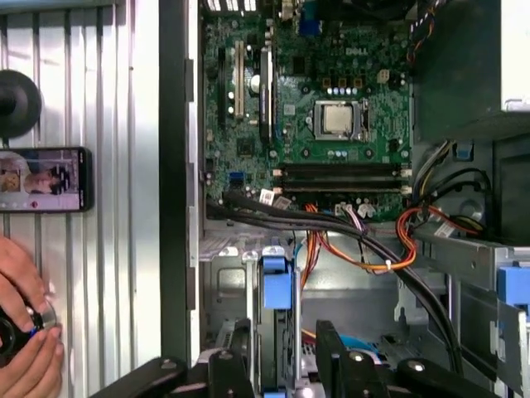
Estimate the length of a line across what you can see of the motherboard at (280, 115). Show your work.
Real span ~ 24.5 cm
Edge pixels: (205, 116), (409, 114)
Apparent span = sqrt((409 - 205)**2 + (116 - 114)**2) = 204 px
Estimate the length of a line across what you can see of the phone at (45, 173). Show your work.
Real span ~ 7.9 cm
Edge pixels: (45, 147), (47, 212)
Apparent span = sqrt((47 - 45)**2 + (212 - 147)**2) = 65 px
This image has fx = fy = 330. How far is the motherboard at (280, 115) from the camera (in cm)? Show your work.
Depth = focal length * real span / apparent span = 330 * 24.5 / 204 = 39.6 cm
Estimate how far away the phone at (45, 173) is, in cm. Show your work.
Depth = focal length * real span / apparent span = 330 * 7.9 / 65 = 40.1 cm
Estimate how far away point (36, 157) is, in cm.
39.4
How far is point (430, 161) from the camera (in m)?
0.379
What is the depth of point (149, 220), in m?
0.409
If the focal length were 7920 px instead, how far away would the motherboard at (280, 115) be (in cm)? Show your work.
Depth = focal length * real span / apparent span = 7920 * 24.5 / 204 = 951.2 cm
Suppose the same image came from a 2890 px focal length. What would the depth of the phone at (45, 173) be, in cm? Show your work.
Depth = focal length * real span / apparent span = 2890 * 7.9 / 65 = 351.2 cm
